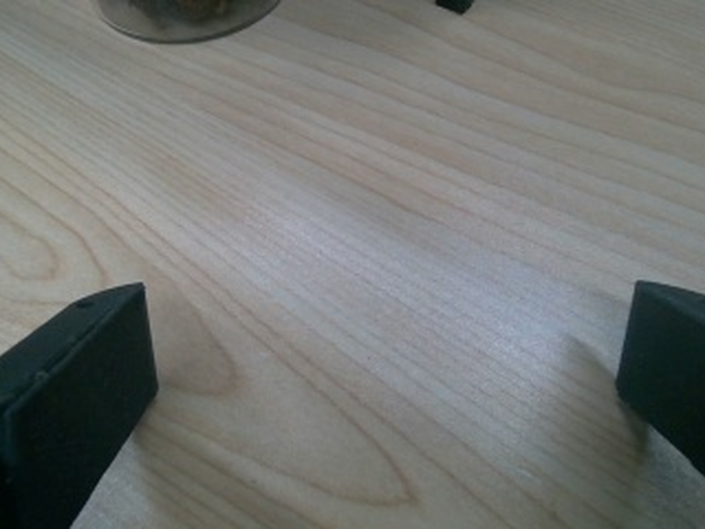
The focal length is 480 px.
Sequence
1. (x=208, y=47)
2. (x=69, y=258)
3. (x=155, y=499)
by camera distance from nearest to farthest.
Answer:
(x=155, y=499), (x=69, y=258), (x=208, y=47)

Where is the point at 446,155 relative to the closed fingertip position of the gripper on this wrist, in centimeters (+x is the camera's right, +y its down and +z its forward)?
(1.8, -3.4, 1.0)

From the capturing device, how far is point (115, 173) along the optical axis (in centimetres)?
11.8

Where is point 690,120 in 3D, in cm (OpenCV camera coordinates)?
(9.1, -3.9, 13.0)

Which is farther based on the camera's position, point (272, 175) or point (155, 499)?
point (272, 175)

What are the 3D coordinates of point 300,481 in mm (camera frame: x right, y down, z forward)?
(-10, 40, 88)

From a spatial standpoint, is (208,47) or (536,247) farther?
(208,47)

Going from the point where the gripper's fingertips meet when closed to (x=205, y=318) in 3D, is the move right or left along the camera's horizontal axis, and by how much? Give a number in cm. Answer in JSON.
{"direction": "left", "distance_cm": 3.7}

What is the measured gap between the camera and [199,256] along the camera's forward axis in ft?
0.355

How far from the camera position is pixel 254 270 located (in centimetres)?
10.7

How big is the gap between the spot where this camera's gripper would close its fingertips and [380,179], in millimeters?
28

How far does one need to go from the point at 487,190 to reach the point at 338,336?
2.05 inches

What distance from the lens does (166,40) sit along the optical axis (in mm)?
139

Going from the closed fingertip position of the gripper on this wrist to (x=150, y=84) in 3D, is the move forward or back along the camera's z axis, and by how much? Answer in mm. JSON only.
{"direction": "forward", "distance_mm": 20}

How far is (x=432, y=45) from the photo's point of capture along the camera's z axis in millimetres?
142

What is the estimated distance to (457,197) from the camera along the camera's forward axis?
0.384 feet

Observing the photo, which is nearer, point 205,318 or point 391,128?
point 205,318

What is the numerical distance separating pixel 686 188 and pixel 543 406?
7.0 cm

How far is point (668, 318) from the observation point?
2.89 inches

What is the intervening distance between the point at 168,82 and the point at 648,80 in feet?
0.444

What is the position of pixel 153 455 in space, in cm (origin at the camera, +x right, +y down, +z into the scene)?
(-3.8, 3.6, 8.9)

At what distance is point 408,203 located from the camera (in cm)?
11.6

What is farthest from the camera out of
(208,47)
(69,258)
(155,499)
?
(208,47)

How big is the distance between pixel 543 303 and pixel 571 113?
0.058 metres

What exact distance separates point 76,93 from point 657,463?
6.44 inches

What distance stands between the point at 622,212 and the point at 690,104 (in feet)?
0.147

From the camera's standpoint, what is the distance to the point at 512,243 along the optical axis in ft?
0.367
